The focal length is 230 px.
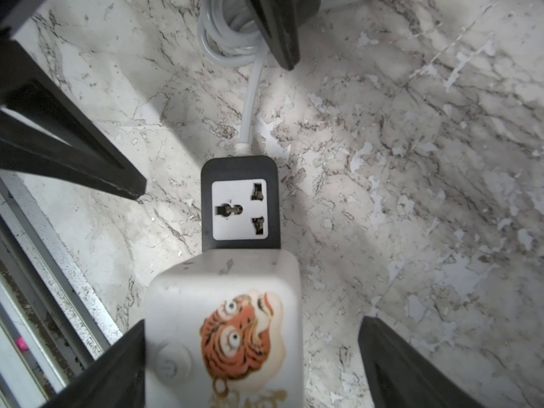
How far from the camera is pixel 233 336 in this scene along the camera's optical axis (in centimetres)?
7.4

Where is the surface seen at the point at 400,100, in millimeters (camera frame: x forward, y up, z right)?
(171, 69, 90)

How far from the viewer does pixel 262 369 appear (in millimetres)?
74

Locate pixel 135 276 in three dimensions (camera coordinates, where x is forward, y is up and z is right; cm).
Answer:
(16.9, -5.3, -10.6)

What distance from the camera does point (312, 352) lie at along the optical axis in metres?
0.16

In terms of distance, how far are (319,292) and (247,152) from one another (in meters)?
0.11

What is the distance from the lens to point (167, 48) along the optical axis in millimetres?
176

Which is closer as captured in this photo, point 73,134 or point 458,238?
point 73,134

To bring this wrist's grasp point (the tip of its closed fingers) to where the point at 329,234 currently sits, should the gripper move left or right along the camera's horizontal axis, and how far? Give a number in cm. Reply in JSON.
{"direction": "right", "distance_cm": 4.8}

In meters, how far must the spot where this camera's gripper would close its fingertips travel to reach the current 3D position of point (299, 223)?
0.09

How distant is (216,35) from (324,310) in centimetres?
20.9

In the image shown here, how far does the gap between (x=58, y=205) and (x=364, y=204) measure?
241 millimetres

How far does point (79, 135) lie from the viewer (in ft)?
0.30

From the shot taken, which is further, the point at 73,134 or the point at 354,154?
the point at 354,154

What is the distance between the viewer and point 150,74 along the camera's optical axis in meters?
0.18

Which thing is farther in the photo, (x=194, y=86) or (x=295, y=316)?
(x=194, y=86)

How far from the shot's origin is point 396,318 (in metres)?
0.16

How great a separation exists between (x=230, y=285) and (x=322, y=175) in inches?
4.54

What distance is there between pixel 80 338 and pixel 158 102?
0.20 meters

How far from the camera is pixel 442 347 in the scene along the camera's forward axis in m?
0.16

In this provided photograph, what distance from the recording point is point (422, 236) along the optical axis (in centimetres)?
16.6

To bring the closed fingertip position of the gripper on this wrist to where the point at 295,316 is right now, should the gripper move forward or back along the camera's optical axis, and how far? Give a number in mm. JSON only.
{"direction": "back", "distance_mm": 19}

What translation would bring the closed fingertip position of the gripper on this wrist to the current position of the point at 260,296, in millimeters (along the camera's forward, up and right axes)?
(-20, 22, 3)

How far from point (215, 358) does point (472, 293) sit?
176 mm

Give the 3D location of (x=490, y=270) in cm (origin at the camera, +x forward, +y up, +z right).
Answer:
(16.4, -4.1, 14.4)
